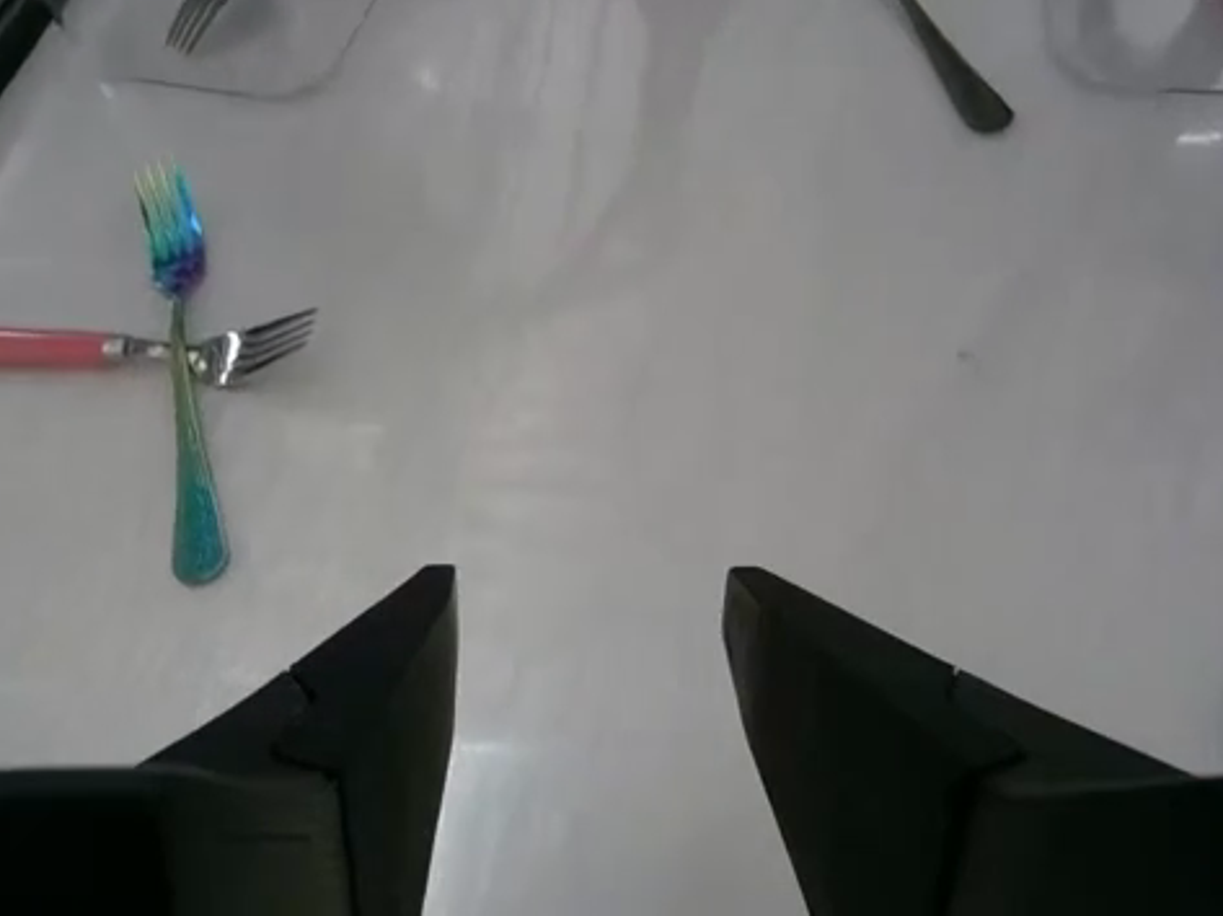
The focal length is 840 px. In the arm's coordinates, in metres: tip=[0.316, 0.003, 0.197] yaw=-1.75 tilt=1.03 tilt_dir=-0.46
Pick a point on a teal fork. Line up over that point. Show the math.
Teal fork: at (184, 410)
Where the gripper would land: (297, 850)
Error right in the image ≈ -0.062 m
Error up in the image ≈ 0.136 m
Image right, in the arm's axes = (cos(yaw), sin(yaw)) = (cos(-1.75), sin(-1.75)) = (-0.178, -0.984)
Image up, in the arm's axes = (-sin(yaw), cos(yaw)) = (0.984, -0.178)
Move = error right × image right + error up × image up = -0.062 × (-0.178, -0.984) + 0.136 × (0.984, -0.178) = (0.145, 0.037) m
Goal = tip + move = (0.316, 0.003) + (0.145, 0.037) = (0.461, 0.040) m
Length of the move = √(0.145² + 0.037²) = 0.150 m
Lined up already (within 0.02 m)? 0.150 ≥ 0.02, so no
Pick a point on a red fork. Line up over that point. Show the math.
Red fork: at (68, 348)
Where the gripper would land: (297, 850)
Error right in the image ≈ -0.105 m
Error up in the image ≈ 0.154 m
Image right, in the arm's axes = (cos(yaw), sin(yaw)) = (cos(-1.75), sin(-1.75)) = (-0.178, -0.984)
Image up, in the arm's axes = (-sin(yaw), cos(yaw)) = (0.984, -0.178)
Move = error right × image right + error up × image up = -0.105 × (-0.178, -0.984) + 0.154 × (0.984, -0.178) = (0.170, 0.076) m
Goal = tip + move = (0.316, 0.003) + (0.170, 0.076) = (0.486, 0.079) m
Length of the move = √(0.170² + 0.076²) = 0.186 m
Lined up already (within 0.02 m)? 0.186 ≥ 0.02, so no
